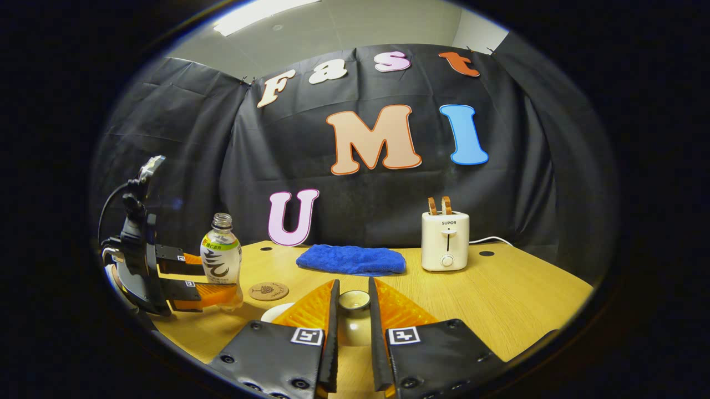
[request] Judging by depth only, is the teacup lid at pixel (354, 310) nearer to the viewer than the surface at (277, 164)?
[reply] Yes
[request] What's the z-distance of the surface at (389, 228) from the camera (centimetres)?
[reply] 72.1 cm
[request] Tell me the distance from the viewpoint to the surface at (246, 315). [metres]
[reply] 0.215 m
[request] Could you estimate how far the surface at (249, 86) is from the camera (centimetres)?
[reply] 106.8 cm
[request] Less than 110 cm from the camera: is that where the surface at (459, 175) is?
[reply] Yes
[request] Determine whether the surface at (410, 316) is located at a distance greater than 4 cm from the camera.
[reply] Yes
